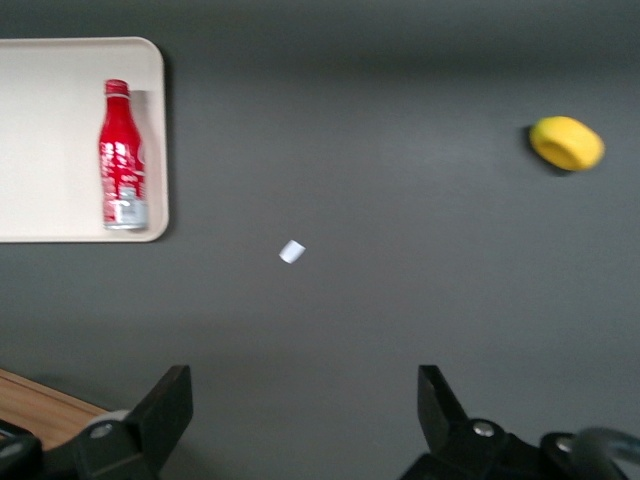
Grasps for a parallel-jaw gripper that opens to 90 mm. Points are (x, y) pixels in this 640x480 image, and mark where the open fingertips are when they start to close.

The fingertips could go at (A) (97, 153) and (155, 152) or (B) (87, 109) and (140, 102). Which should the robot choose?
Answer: A

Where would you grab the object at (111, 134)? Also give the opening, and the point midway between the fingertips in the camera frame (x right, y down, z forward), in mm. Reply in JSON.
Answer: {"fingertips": [[95, 175], [160, 181]], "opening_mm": 90, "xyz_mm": [-265, -84, 517]}

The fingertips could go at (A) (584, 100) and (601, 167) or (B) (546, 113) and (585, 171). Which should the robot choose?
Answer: B

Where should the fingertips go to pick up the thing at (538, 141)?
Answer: [[555, 176], [568, 111]]

